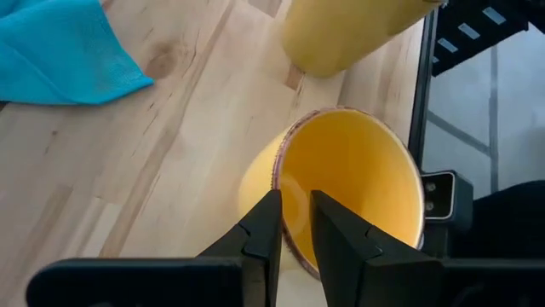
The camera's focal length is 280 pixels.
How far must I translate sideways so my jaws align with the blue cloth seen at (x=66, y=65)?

About 5.7 in left.

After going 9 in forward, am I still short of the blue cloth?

No.

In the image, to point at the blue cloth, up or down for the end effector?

Head up to aim at the blue cloth.

